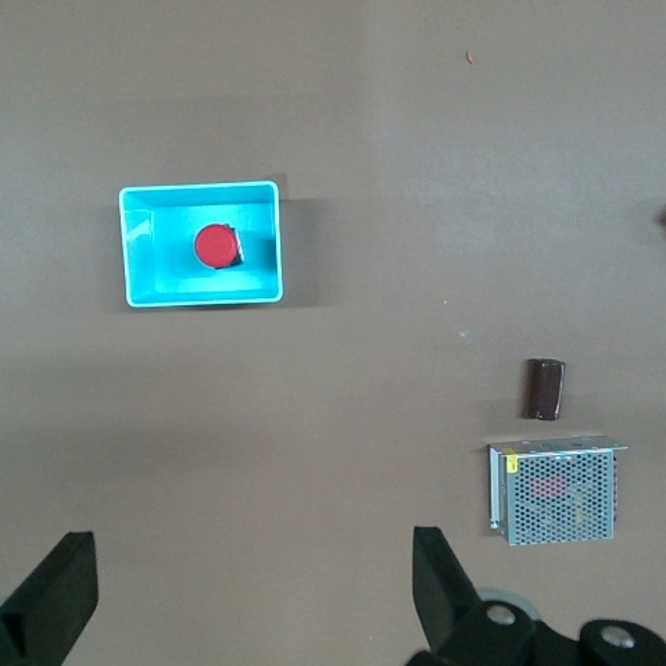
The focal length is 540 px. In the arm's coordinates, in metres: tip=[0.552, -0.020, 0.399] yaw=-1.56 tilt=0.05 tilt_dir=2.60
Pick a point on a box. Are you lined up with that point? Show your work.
Box: at (156, 265)
Spot straight below the gripper: (292, 346)
Gap right in the picture ≈ -0.140 m
Gap up in the picture ≈ 0.087 m
Picture right, in the arm's axes = (cos(yaw), sin(yaw)) = (cos(-1.56), sin(-1.56)) = (0.011, -1.000)
Picture up, in the arm's axes = (-sin(yaw), cos(yaw)) = (1.000, 0.011)
Move = gap right × picture right + gap up × picture up = -0.140 × (0.011, -1.000) + 0.087 × (1.000, 0.011) = (0.085, 0.141) m
Target = tip + move = (0.552, -0.020) + (0.085, 0.141) = (0.637, 0.121) m
Distance to move = √(0.085² + 0.141²) = 0.165 m
Lined up (within 0.02 m)? 0.165 ≥ 0.02, so no
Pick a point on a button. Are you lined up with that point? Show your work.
Button: at (215, 246)
Spot straight below the gripper: (292, 346)
Gap right in the picture ≈ -0.065 m
Gap up in the picture ≈ 0.103 m
Picture right, in the arm's axes = (cos(yaw), sin(yaw)) = (cos(-1.56), sin(-1.56)) = (0.011, -1.000)
Picture up, in the arm's axes = (-sin(yaw), cos(yaw)) = (1.000, 0.011)
Move = gap right × picture right + gap up × picture up = -0.065 × (0.011, -1.000) + 0.103 × (1.000, 0.011) = (0.102, 0.066) m
Target = tip + move = (0.552, -0.020) + (0.102, 0.066) = (0.654, 0.046) m
Distance to move = √(0.102² + 0.066²) = 0.121 m
Lined up (within 0.02 m)? 0.121 ≥ 0.02, so no
